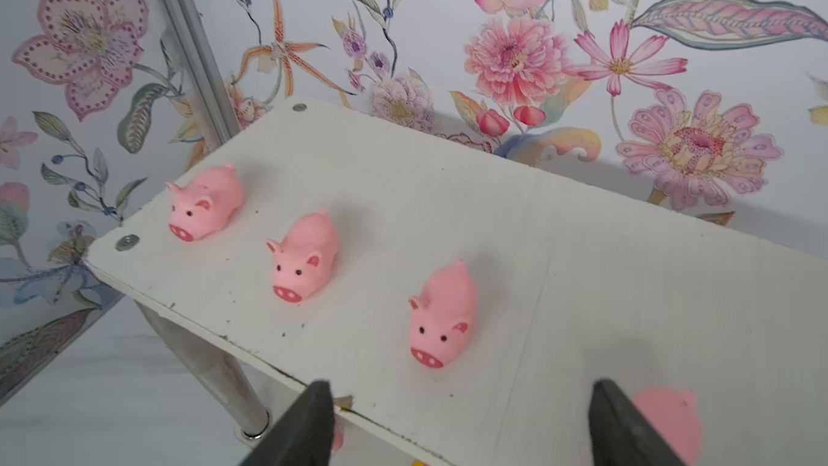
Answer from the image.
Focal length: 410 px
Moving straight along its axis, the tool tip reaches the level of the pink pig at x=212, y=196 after 15.2 cm.
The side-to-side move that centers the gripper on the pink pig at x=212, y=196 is 15.2 cm to the left.
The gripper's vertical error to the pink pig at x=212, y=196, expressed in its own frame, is 3.5 cm down.
